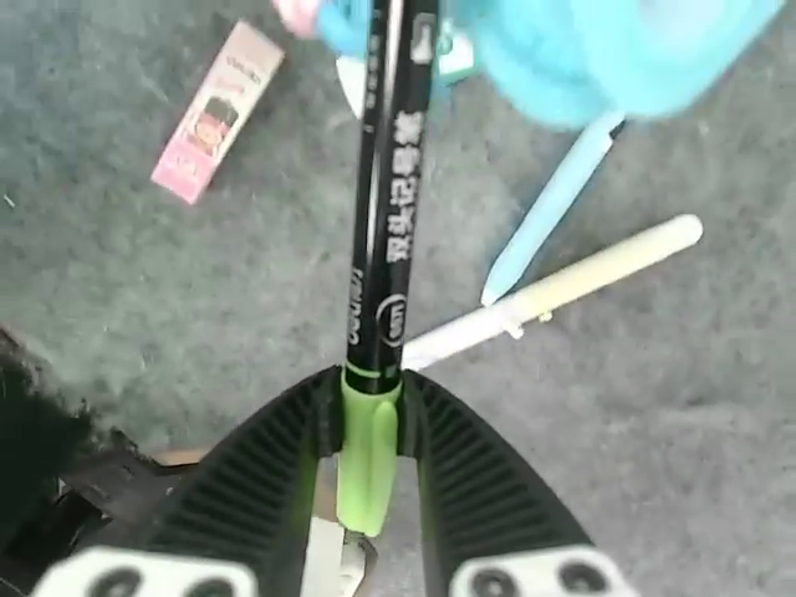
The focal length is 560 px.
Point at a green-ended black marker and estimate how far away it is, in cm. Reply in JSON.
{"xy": [381, 224], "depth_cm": 10.5}
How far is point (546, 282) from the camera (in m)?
0.218
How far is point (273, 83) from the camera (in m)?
0.190
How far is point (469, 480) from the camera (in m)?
0.097
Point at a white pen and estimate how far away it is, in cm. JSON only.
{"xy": [585, 274], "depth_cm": 21.5}
